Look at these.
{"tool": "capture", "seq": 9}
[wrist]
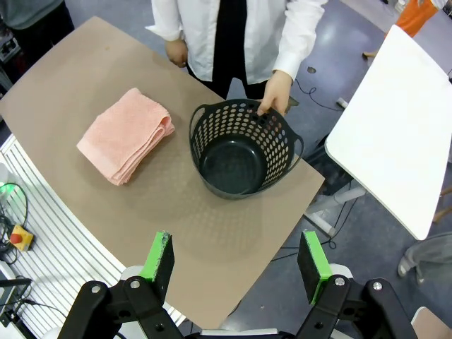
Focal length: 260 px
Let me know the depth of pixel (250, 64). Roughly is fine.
794 millimetres.
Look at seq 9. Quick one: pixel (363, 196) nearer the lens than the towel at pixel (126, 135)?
No.
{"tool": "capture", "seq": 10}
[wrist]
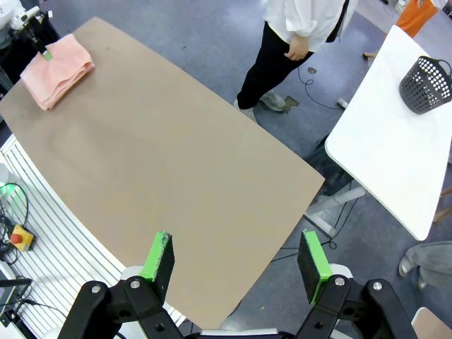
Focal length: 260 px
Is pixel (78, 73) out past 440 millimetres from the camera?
Yes.
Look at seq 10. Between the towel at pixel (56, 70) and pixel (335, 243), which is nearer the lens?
The towel at pixel (56, 70).
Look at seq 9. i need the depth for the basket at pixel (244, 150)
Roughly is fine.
781 millimetres.
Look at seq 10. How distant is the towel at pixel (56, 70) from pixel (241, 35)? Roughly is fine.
1750 millimetres.
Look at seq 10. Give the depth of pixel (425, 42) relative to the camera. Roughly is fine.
2259 millimetres.
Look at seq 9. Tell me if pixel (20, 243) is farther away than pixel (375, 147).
No.
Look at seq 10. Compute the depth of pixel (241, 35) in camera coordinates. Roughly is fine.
2052 millimetres.
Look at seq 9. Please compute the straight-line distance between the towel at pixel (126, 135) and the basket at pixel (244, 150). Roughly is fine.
356 millimetres.
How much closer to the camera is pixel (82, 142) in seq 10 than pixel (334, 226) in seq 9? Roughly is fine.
941 millimetres.
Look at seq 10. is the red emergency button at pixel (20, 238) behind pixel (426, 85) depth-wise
No.
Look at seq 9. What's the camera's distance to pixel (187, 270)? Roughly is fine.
670 millimetres.
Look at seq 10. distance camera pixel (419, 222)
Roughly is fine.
804 millimetres.
